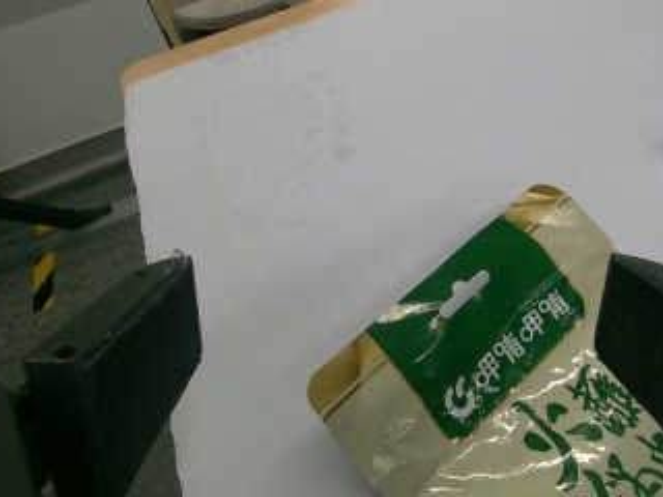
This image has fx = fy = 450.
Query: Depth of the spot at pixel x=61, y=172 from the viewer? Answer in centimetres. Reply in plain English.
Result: In camera coordinates, the spot at pixel x=61, y=172 has a depth of 140 cm.
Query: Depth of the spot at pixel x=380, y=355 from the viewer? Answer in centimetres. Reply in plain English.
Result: In camera coordinates, the spot at pixel x=380, y=355 has a depth of 15 cm.
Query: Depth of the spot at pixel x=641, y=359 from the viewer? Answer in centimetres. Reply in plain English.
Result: In camera coordinates, the spot at pixel x=641, y=359 has a depth of 8 cm.
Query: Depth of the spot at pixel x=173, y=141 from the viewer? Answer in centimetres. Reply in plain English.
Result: In camera coordinates, the spot at pixel x=173, y=141 has a depth of 30 cm.
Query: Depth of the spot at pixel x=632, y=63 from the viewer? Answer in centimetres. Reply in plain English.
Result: In camera coordinates, the spot at pixel x=632, y=63 has a depth of 27 cm.
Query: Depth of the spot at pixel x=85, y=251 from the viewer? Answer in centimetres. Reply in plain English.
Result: In camera coordinates, the spot at pixel x=85, y=251 has a depth of 124 cm.
